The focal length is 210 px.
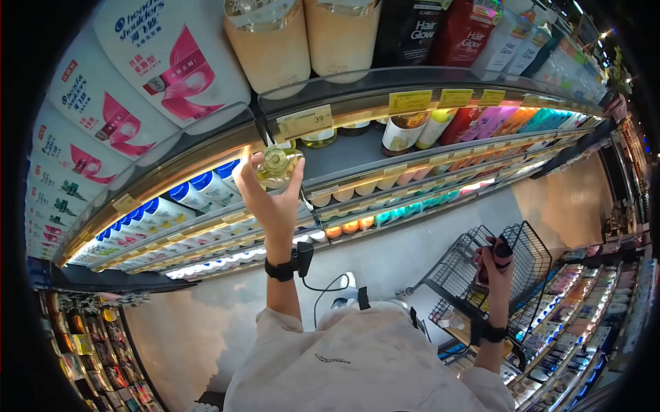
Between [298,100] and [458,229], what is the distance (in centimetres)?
173.8

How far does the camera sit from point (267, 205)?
0.953ft

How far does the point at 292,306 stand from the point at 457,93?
47.4 cm

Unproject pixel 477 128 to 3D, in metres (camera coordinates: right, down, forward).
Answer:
(0.352, -0.218, 0.447)

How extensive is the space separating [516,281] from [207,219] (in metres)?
1.430

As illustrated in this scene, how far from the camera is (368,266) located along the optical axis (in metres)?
1.520

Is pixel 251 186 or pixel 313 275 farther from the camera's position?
pixel 313 275

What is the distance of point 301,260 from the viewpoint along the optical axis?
15.25 inches

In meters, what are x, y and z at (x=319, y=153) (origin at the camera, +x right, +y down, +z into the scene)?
(-0.067, -0.148, 0.530)

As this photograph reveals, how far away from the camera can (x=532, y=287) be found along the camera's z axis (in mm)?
783

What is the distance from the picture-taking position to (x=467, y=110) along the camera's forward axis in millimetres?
367

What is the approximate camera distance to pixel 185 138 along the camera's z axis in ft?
0.687

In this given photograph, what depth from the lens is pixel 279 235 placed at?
12.72 inches

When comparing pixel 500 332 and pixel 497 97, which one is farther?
pixel 500 332

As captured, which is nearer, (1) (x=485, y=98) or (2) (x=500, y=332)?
(1) (x=485, y=98)

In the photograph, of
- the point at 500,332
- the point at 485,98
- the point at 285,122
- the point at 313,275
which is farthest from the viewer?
the point at 313,275

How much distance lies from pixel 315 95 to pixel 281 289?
0.320 metres

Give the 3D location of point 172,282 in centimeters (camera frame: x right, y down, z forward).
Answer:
(-128.3, 53.6, 111.2)

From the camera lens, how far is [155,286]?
90.6 cm

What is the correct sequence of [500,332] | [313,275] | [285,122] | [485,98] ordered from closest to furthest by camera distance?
[285,122]
[485,98]
[500,332]
[313,275]

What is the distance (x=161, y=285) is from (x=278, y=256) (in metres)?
1.389

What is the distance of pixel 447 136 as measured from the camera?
0.470 m

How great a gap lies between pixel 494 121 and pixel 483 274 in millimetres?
393
